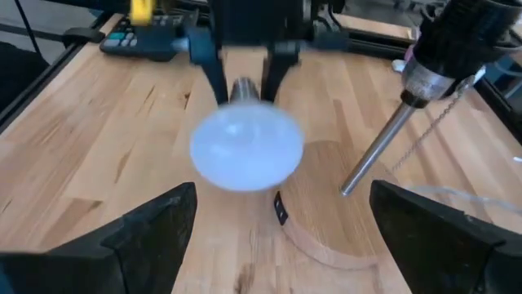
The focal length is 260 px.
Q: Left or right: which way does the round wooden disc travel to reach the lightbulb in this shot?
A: left
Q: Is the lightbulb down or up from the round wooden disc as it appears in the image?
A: up
